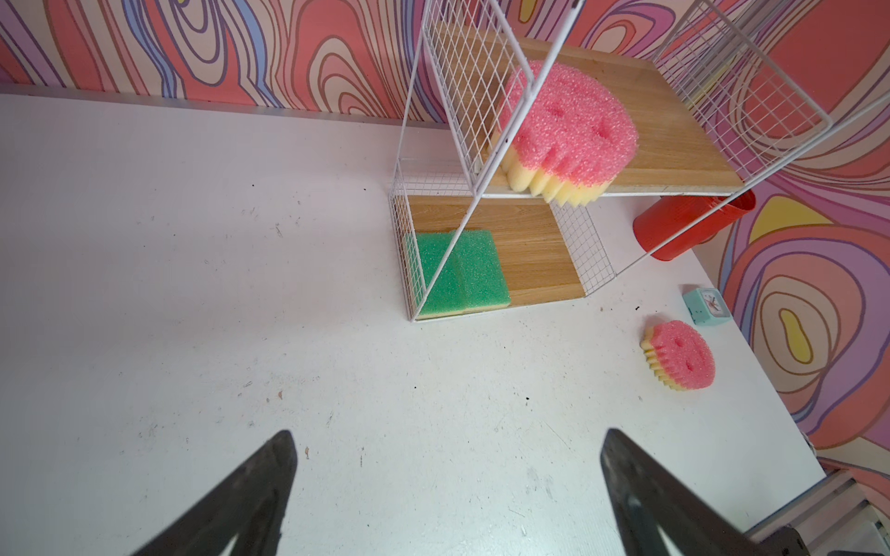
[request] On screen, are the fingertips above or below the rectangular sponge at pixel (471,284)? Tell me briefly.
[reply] The fingertips appear below the rectangular sponge at pixel (471,284) in the picture.
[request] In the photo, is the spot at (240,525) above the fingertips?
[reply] No.
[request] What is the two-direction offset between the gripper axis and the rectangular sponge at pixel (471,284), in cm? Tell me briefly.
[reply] Go 3.4 centimeters right and 11.9 centimeters down.
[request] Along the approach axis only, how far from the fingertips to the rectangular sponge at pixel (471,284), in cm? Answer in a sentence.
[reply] The fingertips would draw level with the rectangular sponge at pixel (471,284) after a forward move of 31.3 centimeters.
